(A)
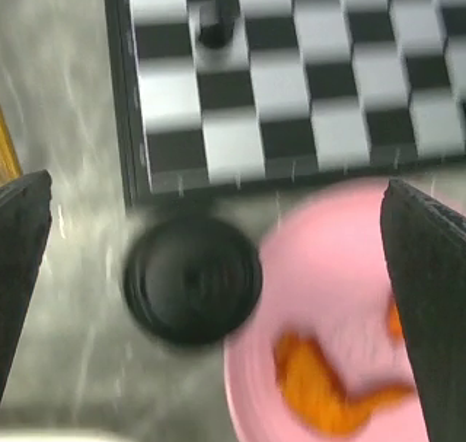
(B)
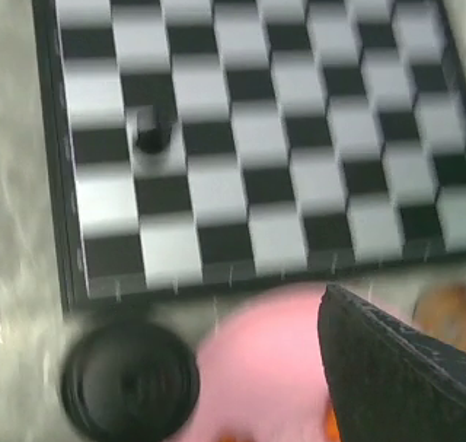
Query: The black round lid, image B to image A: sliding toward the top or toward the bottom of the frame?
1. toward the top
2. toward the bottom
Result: 1.
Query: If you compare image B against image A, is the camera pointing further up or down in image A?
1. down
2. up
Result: 1.
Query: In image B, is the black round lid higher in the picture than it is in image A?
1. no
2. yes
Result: 1.
